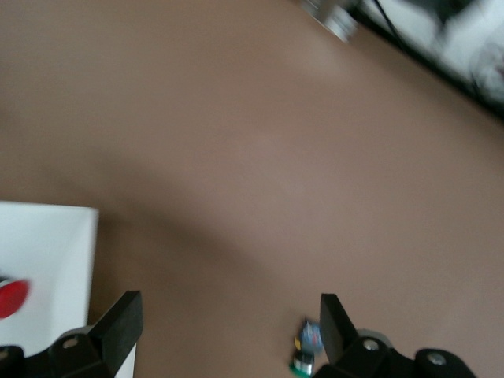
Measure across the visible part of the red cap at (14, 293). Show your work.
Actual size ≈ 3.8 cm
Edge pixels: (14, 280), (14, 313)
Size in the image = 313 - 280 = 33 px
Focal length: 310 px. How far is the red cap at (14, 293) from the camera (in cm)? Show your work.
Distance from the camera = focal length × actual size / size in the image = 310 × 3.8 / 33 = 35.7 cm
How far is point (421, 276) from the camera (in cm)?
47.6
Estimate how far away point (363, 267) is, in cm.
47.4
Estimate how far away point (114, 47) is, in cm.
46.9
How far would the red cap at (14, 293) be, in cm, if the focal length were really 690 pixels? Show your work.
Distance from the camera = focal length × actual size / size in the image = 690 × 3.8 / 33 = 79.5 cm
